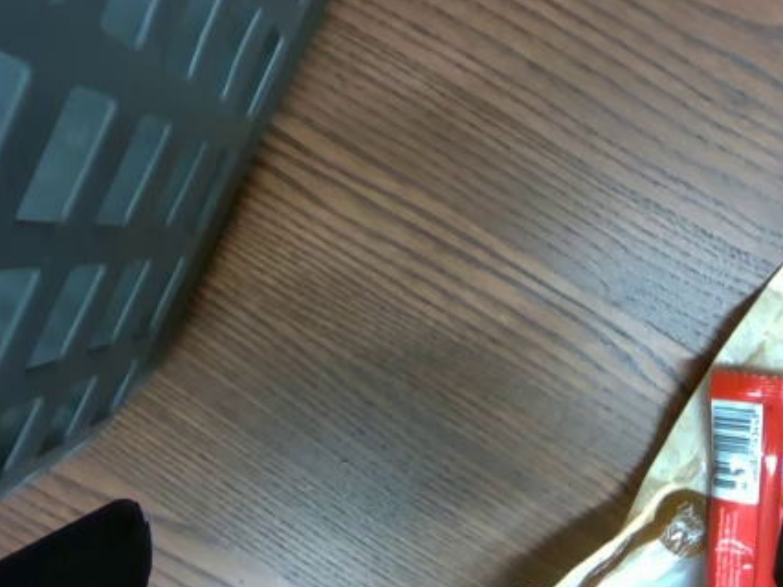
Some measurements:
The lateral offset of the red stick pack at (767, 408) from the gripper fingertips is 10 cm right.
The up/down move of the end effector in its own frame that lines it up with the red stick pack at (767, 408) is 4 cm down.
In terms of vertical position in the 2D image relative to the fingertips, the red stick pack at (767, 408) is further up.
